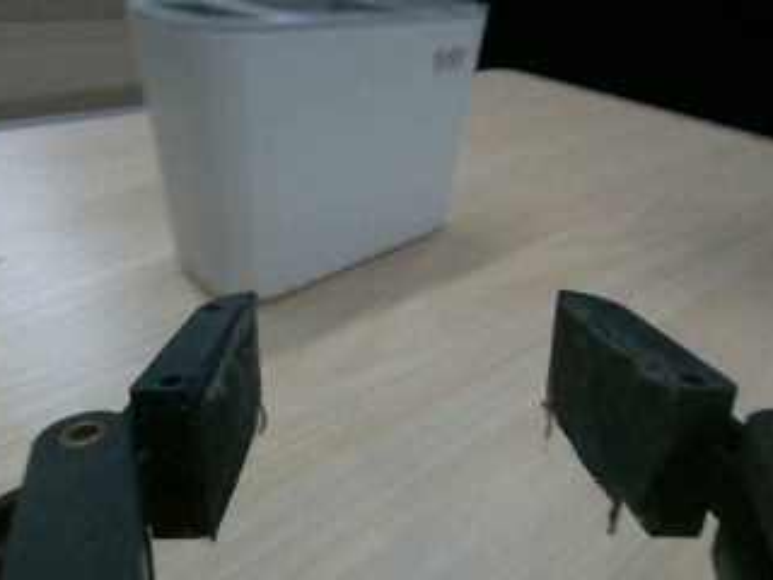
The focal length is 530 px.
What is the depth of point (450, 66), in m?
0.230
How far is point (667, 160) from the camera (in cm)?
42.0
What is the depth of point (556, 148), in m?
0.431
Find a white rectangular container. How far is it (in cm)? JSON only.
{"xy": [305, 93], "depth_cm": 18.7}
